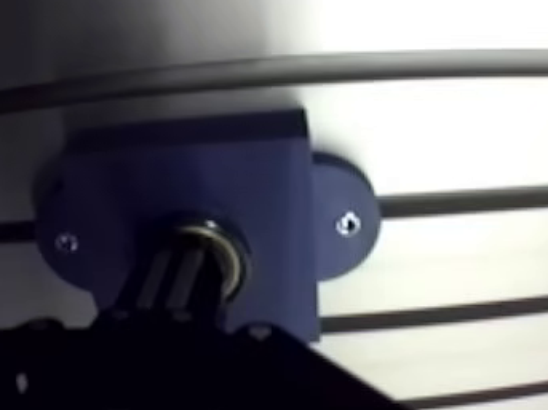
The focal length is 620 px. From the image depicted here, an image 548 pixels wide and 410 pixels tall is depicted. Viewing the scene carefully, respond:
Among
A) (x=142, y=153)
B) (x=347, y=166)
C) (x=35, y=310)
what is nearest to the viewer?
(x=142, y=153)

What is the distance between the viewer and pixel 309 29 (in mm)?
181

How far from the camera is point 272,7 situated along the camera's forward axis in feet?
0.582

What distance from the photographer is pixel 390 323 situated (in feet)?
0.774

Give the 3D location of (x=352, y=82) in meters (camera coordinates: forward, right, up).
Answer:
(0.189, 0.024, 0.039)

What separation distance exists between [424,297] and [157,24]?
13.8cm

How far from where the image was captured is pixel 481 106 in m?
0.192

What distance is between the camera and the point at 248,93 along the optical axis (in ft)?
0.625

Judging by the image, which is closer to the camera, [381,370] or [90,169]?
[90,169]

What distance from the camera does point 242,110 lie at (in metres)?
0.193

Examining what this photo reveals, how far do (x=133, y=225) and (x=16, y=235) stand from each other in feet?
0.218

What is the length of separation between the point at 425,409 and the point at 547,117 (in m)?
0.141

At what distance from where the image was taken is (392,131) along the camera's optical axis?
19.7 centimetres

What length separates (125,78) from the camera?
0.634 ft

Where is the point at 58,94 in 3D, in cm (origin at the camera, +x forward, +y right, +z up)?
(19.6, -7.3, 3.7)

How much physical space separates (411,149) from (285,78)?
0.156ft

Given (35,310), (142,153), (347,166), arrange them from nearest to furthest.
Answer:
(142,153) < (347,166) < (35,310)

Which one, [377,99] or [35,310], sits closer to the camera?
[377,99]

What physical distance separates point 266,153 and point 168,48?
46 mm

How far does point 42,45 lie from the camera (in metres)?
0.182

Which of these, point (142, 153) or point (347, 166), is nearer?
point (142, 153)

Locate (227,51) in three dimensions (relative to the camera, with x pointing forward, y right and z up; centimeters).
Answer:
(18.4, -1.4, 4.7)

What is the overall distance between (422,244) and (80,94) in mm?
131
